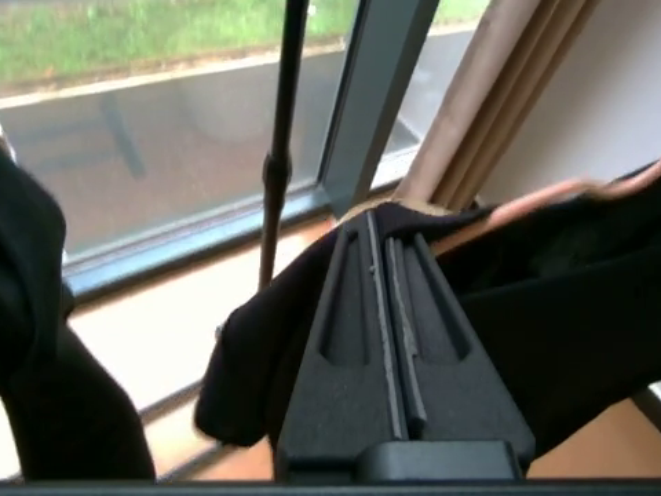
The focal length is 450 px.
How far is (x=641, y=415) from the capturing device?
131.3cm

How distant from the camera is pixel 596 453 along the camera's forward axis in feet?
4.025

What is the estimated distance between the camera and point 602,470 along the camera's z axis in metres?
1.206

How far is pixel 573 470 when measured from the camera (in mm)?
1198

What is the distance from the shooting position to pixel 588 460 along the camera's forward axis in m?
1.213
